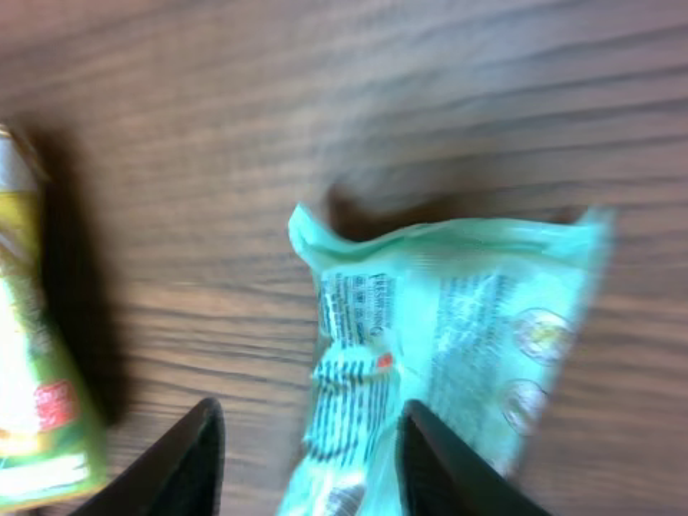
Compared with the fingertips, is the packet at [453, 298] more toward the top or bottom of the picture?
top
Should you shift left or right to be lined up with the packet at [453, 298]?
right
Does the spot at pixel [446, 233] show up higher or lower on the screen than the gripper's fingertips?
higher
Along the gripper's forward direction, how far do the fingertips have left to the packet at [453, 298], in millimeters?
35
